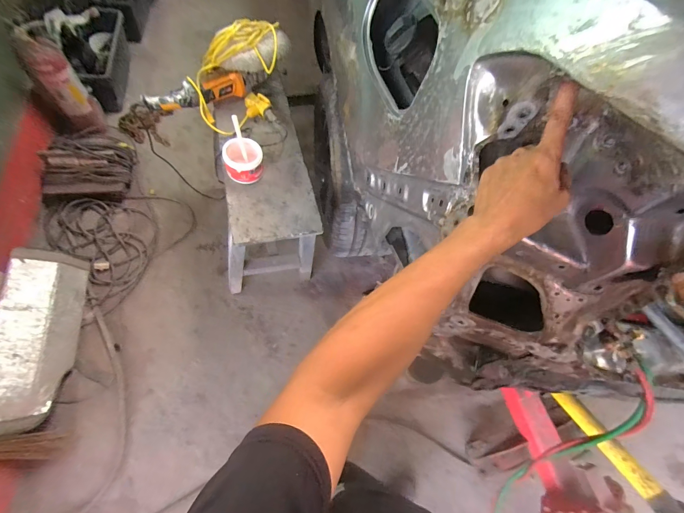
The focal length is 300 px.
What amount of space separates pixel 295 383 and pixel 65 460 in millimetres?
1293

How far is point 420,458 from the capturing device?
1223 millimetres

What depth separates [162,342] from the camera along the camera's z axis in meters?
1.200

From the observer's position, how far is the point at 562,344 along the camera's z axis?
547mm

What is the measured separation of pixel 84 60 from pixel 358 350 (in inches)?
91.59

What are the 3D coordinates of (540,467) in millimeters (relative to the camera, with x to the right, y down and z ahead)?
(749, 798, 1127)

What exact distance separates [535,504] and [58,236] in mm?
2213

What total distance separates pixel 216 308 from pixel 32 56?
133.2 cm

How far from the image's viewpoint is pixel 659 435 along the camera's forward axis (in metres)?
1.307

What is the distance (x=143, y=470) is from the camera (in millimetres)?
1040

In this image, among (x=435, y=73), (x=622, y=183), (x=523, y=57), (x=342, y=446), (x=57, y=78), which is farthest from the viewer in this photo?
(x=57, y=78)

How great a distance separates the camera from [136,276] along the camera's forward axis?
129.9cm

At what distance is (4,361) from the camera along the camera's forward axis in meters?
0.931

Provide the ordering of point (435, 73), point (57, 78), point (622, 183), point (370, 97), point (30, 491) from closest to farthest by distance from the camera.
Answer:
point (622, 183) < point (435, 73) < point (370, 97) < point (30, 491) < point (57, 78)

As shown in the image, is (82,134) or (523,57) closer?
(523,57)

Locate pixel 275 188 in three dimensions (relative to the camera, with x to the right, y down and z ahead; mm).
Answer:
(-197, -201, 884)

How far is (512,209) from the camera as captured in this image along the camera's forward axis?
0.303 meters

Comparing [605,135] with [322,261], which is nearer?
[605,135]

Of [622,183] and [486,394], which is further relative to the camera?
[486,394]

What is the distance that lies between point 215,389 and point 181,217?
0.827m

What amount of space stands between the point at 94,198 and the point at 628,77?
180.9cm

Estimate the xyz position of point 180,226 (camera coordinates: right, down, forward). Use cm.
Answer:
(-78.8, -14.7, 145.7)

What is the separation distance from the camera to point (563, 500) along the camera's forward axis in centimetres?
101.2
